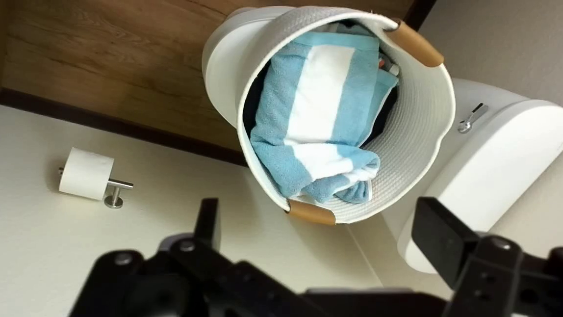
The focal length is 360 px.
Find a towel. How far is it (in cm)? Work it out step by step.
Position in the image: (327, 86)
Edge pixels: (305, 193), (339, 33)
Apparent size = √((339 − 305)² + (193 − 33)²) = 164 px
Actual size ≈ 31.1 cm
Depth = focal length × actual size ÷ apparent size = 360 × 31.1 ÷ 164 = 68.3 cm
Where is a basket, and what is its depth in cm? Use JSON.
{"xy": [430, 120], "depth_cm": 73.5}
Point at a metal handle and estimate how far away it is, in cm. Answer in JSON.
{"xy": [480, 109], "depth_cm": 78.1}
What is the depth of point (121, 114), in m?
1.412
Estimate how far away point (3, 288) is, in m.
0.702
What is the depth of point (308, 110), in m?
0.717
